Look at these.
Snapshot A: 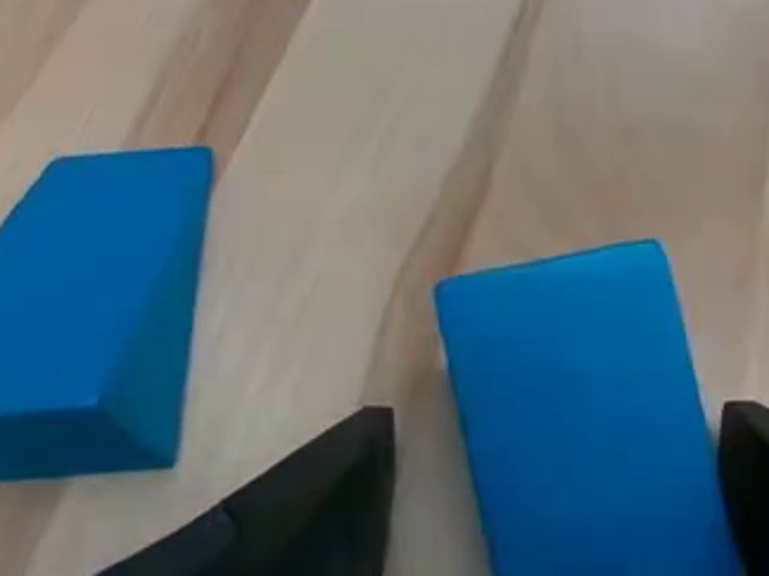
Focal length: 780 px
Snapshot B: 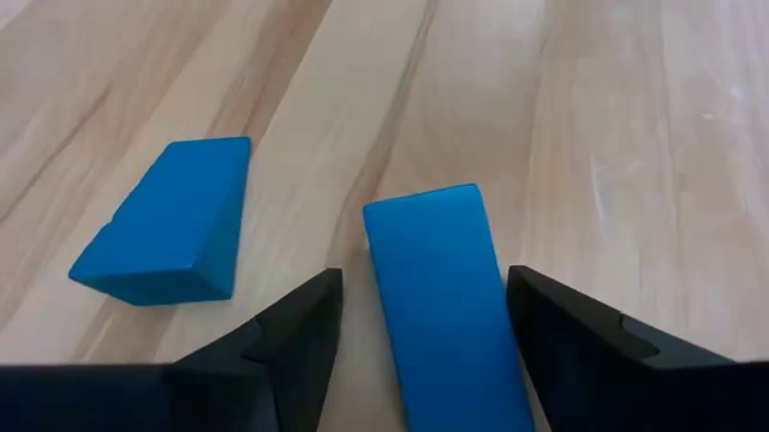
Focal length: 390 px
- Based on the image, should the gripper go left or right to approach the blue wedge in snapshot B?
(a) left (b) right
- (a)
